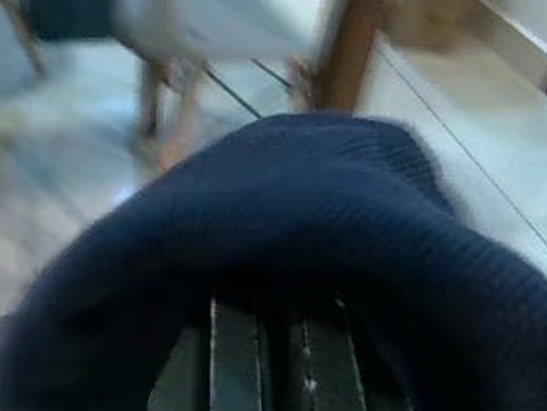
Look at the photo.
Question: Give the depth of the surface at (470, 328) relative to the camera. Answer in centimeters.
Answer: 8.1

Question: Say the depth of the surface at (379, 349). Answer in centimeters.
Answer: 7.9

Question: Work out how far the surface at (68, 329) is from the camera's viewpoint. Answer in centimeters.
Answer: 9.4

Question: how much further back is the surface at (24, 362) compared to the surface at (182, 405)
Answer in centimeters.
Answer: 2.4

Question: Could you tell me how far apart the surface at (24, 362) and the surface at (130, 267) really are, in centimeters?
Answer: 2.7

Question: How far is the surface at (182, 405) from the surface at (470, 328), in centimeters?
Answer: 3.5

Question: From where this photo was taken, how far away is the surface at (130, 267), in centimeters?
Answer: 8.7

